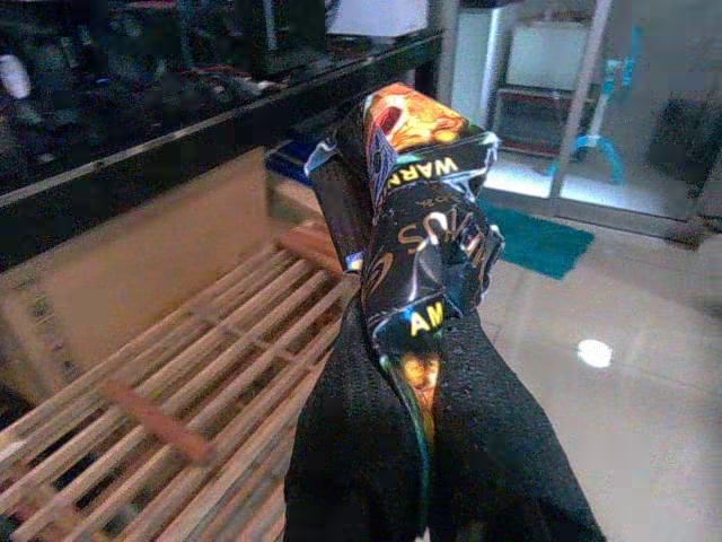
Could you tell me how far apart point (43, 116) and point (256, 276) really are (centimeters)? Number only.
34.7
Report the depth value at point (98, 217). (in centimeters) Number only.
54.9
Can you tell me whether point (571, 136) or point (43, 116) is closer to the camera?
point (43, 116)
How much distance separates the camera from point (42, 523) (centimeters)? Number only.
41.5
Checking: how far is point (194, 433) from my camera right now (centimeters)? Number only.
46.3
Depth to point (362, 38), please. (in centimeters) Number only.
107.8
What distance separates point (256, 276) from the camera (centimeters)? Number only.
72.9
